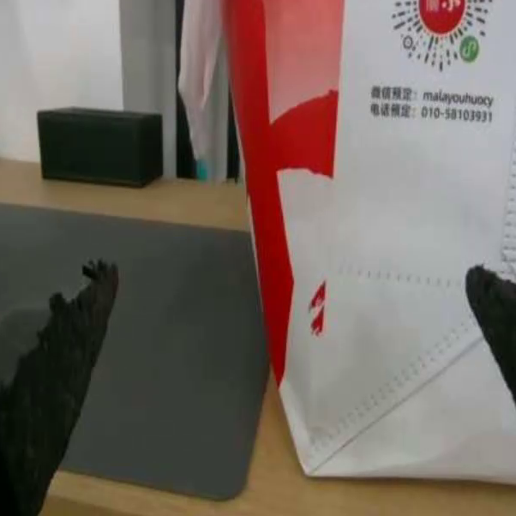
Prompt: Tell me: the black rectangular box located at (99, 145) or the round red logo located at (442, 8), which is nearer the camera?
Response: The round red logo.

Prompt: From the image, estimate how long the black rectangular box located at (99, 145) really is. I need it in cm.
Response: 22.9 centimeters.

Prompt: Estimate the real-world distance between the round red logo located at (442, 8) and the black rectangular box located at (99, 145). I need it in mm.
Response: 696 millimeters.

